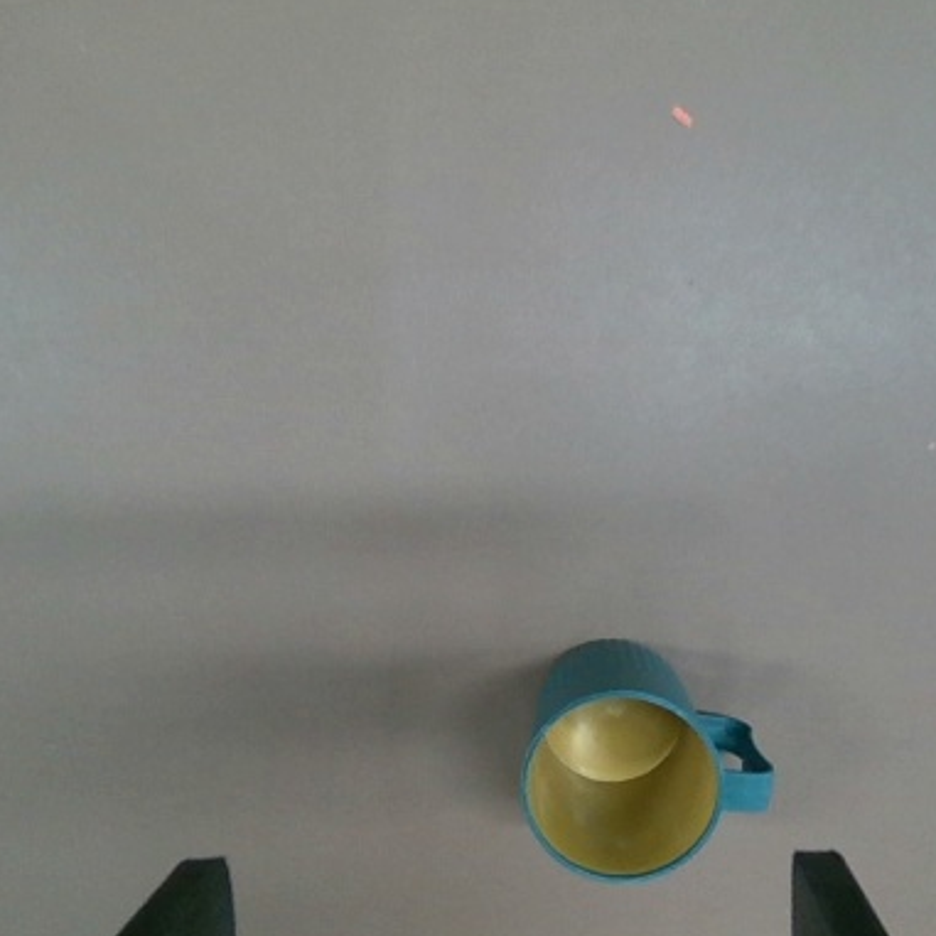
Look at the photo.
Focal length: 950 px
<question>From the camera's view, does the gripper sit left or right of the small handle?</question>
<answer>left</answer>
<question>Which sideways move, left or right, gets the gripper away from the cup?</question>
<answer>left</answer>
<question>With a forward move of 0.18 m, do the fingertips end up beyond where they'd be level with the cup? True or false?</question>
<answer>false</answer>
